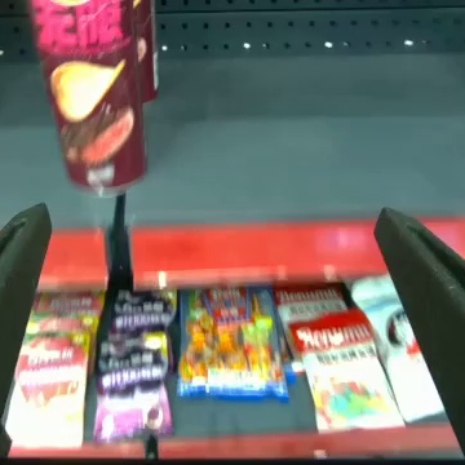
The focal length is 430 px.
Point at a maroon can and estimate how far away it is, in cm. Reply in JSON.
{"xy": [85, 34], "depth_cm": 24.6}
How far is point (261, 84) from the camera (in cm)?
45.9
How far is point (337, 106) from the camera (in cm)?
42.2
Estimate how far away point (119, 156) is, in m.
0.306
